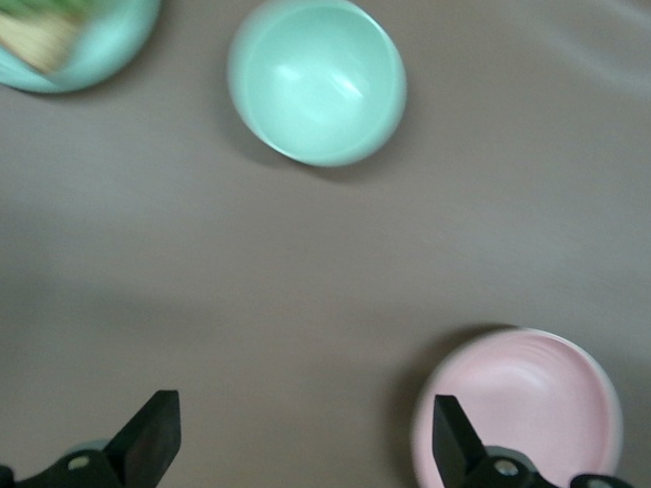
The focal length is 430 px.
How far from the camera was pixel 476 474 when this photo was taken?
102 millimetres

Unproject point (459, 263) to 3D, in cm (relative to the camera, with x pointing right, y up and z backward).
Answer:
(12.9, -1.9, -41.1)

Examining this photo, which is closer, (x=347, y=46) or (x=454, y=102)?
(x=347, y=46)

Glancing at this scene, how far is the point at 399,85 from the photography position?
36.1 cm

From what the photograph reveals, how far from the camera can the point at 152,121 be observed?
0.396m

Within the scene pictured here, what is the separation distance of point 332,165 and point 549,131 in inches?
8.78

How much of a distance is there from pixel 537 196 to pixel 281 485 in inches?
14.64

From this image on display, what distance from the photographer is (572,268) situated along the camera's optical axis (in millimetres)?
417

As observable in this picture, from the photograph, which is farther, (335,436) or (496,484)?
(335,436)

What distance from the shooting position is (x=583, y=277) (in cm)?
41.8

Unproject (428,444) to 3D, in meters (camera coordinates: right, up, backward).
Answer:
(0.091, -0.177, -0.372)

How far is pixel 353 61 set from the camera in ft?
1.261

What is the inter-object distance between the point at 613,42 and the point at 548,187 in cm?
15.9

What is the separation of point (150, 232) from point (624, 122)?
472 millimetres

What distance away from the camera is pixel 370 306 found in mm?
407

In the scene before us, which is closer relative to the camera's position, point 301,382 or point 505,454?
point 505,454

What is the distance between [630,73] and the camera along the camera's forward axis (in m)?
0.421

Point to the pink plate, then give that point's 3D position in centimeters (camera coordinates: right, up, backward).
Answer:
(529, 399), at (19.4, -14.8, -39.9)
